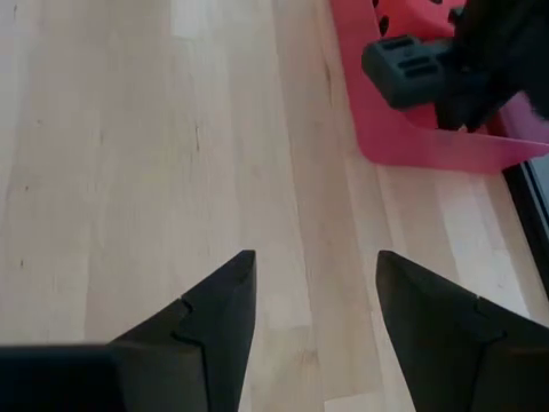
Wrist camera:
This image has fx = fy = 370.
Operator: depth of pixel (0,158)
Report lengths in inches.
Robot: About 9.1 in.
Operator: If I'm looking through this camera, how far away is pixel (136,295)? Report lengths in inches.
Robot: Somewhere near 8.9 in.
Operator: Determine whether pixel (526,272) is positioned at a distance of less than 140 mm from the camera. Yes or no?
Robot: no
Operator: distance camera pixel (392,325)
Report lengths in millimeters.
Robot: Somewhere near 94 mm.
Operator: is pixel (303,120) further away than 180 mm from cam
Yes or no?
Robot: yes
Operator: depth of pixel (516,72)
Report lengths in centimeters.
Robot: Looks like 22.5 cm.
